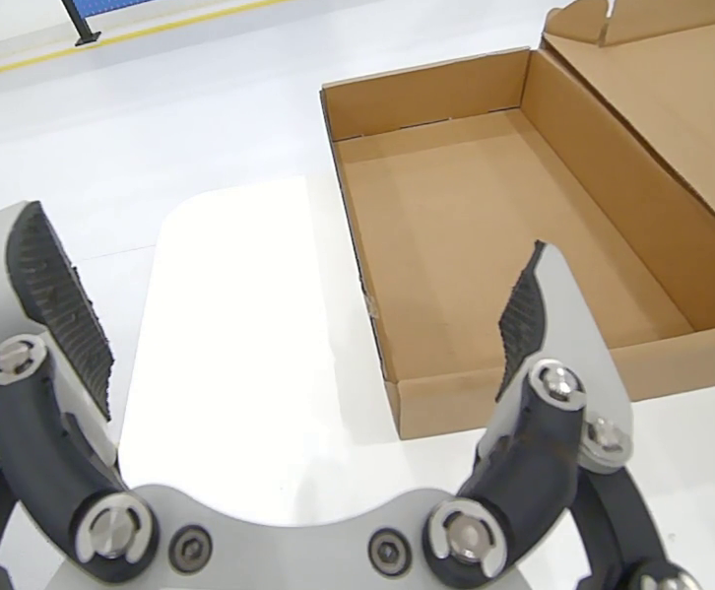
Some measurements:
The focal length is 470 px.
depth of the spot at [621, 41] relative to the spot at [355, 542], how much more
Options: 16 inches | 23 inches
16 inches

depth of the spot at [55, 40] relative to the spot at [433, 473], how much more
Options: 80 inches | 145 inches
80 inches

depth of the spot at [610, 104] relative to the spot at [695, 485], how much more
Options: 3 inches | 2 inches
3 inches

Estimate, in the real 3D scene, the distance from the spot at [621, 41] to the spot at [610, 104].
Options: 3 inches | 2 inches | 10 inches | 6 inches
6 inches

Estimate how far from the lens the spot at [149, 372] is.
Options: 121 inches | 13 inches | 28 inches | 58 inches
13 inches

